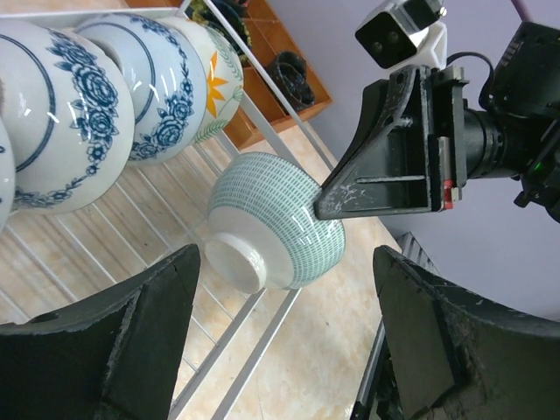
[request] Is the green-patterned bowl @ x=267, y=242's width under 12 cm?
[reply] Yes
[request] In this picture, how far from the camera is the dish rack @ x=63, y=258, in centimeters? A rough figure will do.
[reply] The dish rack @ x=63, y=258 sits about 27 cm away.
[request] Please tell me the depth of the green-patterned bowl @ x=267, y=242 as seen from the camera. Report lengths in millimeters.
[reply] 219 mm or so.
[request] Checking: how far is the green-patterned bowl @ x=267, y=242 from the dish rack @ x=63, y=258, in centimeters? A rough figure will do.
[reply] It comes to 17 cm.
